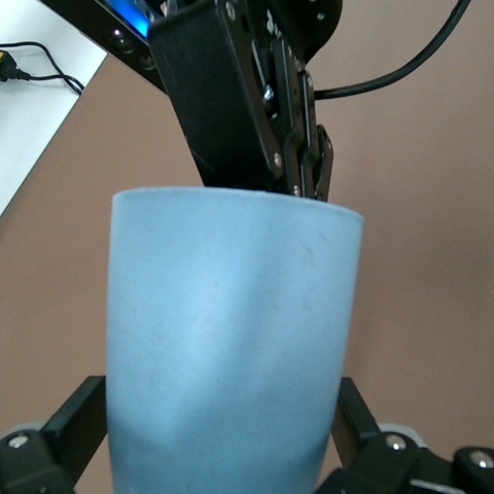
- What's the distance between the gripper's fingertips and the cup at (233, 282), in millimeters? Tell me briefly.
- From the fingertips, the distance to the cup at (233, 282) comes to 84 mm.
